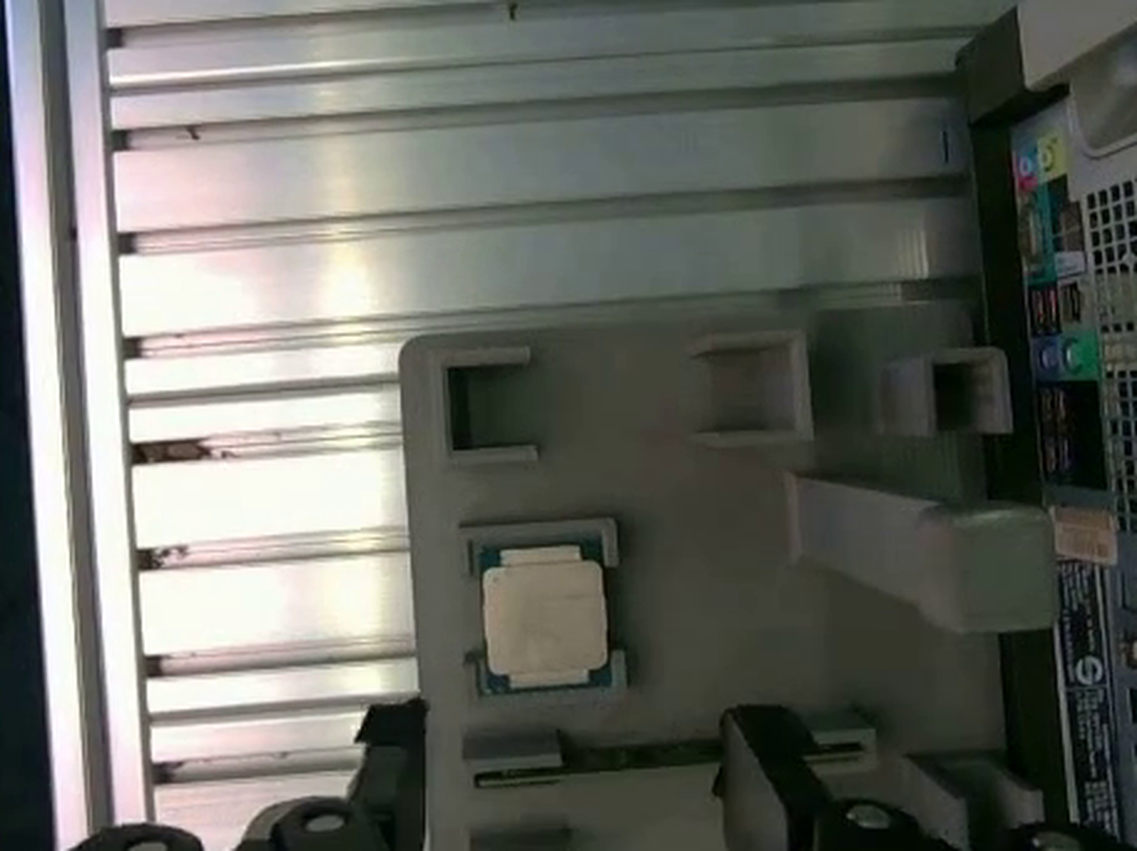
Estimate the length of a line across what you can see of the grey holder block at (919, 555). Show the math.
Physical size: about 2.8 cm
Edge pixels: (912, 606), (927, 500)
Size in the image = sqrt((927 - 912)^2 + (606 - 500)^2) = 107 px
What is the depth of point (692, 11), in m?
0.380
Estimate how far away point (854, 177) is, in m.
0.379
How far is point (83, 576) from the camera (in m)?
0.366
